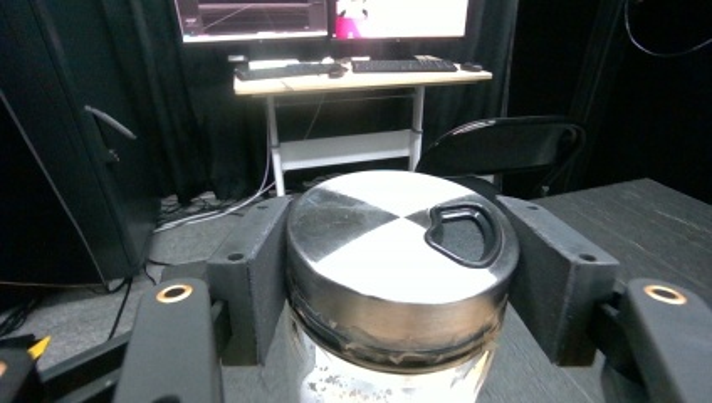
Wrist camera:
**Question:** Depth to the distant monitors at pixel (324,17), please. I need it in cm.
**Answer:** Roughly 160.5 cm.

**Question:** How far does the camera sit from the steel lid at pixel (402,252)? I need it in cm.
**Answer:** Roughly 7.4 cm.

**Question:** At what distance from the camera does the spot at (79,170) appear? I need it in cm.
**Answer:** Roughly 112.1 cm.

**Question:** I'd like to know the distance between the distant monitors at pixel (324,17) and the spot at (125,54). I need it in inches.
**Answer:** Roughly 34.7 in.

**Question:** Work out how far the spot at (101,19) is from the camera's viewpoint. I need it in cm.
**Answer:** Roughly 144.2 cm.

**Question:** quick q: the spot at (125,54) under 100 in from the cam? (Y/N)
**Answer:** Y.

